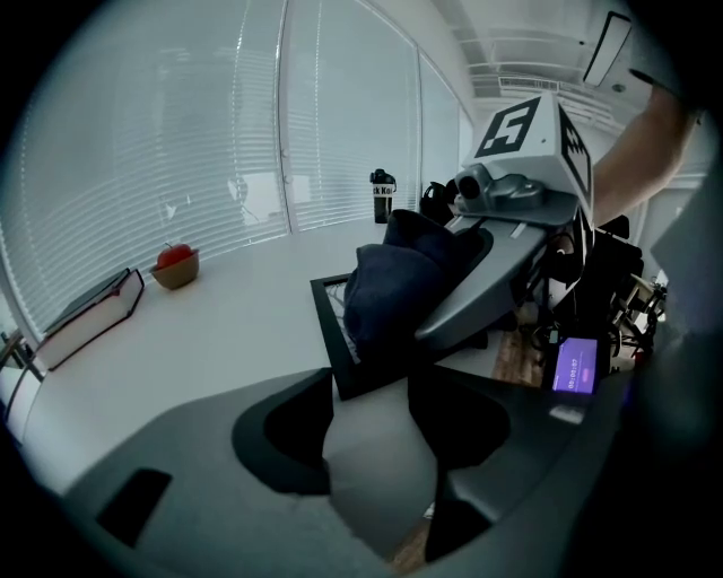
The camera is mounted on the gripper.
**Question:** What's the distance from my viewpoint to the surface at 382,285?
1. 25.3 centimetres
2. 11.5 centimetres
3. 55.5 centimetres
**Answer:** 2

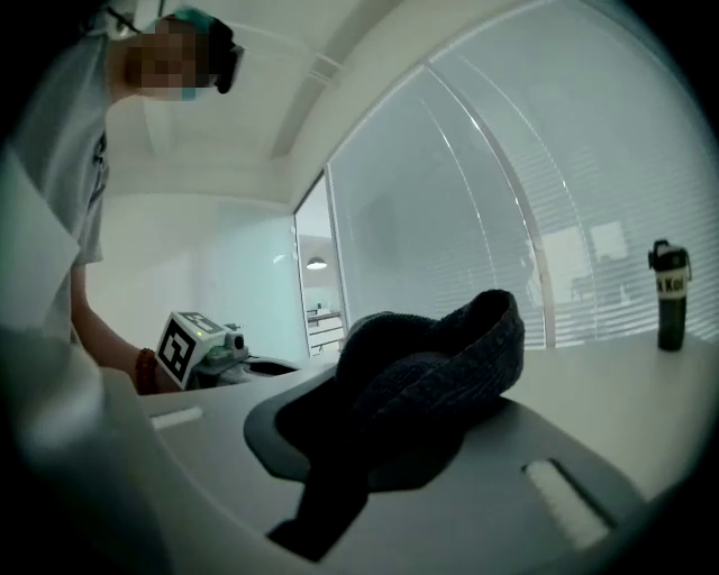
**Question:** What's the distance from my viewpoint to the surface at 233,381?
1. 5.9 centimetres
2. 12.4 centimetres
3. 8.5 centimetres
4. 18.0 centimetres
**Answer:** 2

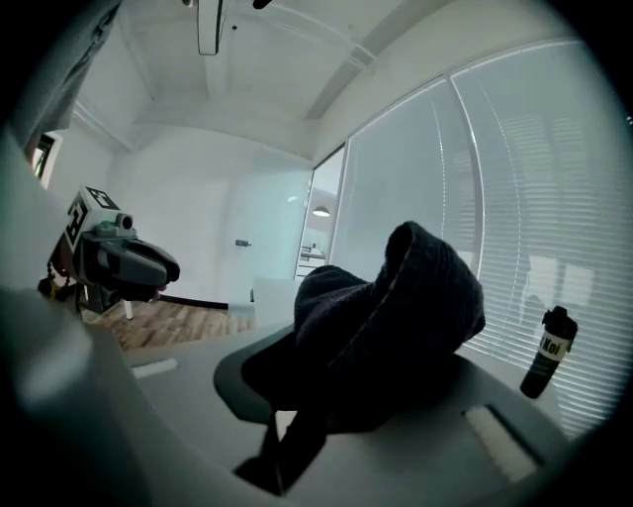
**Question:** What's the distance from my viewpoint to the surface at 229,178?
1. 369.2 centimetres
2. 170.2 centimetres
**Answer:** 2

